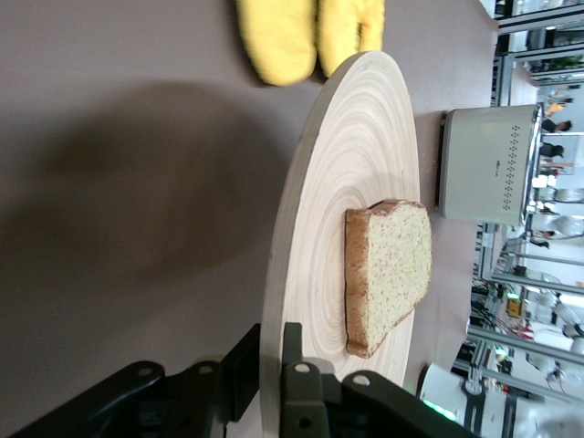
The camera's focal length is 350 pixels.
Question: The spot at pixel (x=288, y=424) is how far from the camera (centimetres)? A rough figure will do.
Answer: 8 centimetres.

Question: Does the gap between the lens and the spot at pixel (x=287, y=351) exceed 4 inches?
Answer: Yep.

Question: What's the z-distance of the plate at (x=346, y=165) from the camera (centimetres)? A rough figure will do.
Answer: 23 centimetres.

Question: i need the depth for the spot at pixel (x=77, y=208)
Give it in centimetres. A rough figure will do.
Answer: 19 centimetres.

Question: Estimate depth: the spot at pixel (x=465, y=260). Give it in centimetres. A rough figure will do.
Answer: 122 centimetres.

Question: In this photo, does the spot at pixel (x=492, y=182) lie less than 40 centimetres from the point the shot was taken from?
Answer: Nope.

